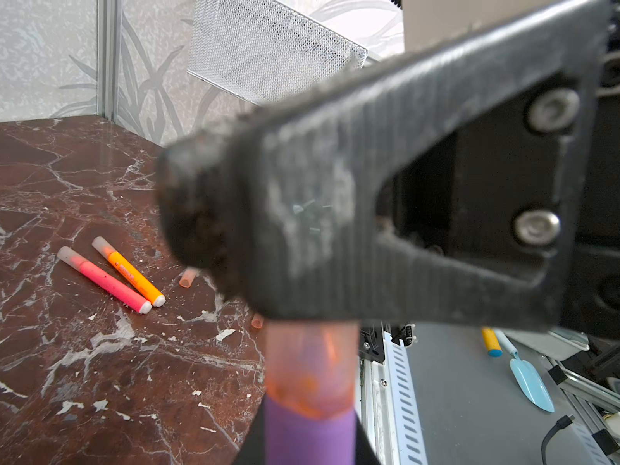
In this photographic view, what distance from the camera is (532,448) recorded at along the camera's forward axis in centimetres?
39.4

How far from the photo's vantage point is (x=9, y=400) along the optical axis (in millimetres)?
212

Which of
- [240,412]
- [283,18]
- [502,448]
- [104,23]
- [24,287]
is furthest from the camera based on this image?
[104,23]

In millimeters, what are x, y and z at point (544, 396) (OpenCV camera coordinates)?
(435, 285, 490)

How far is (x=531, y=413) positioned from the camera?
1.482 feet

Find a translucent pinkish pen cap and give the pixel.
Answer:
(310, 362)

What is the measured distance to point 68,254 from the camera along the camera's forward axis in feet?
1.052

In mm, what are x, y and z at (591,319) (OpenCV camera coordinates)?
(68, 20, 64)

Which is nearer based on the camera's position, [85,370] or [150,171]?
[85,370]

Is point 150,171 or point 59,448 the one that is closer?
point 59,448

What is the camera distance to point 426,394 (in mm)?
392

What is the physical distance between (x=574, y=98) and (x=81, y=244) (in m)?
0.477

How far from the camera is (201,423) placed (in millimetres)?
255

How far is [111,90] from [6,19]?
22.2cm

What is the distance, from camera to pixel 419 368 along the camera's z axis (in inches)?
16.86

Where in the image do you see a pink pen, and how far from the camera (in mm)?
(105,280), 314 mm

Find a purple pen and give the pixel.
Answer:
[308,437]

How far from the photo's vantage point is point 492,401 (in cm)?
43.6

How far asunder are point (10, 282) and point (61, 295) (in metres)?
0.050

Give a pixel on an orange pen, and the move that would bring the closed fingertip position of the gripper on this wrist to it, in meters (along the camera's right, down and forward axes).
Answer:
(129,271), offset (-0.234, -0.003, 0.242)

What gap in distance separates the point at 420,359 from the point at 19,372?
1.649ft
